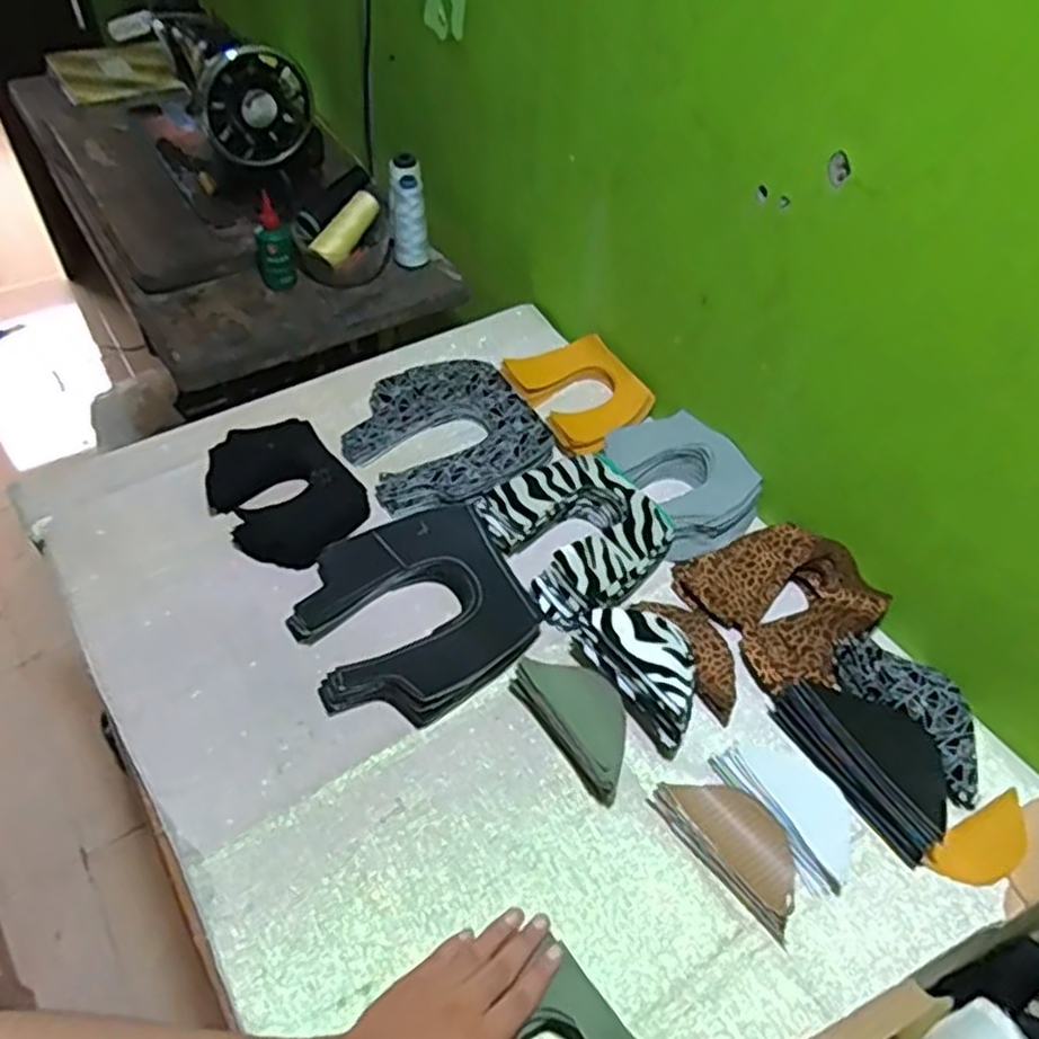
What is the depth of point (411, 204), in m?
1.037
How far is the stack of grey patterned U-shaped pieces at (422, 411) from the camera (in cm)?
84.7
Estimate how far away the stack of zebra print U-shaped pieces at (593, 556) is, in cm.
75.6
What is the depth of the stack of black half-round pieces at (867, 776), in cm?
64.1
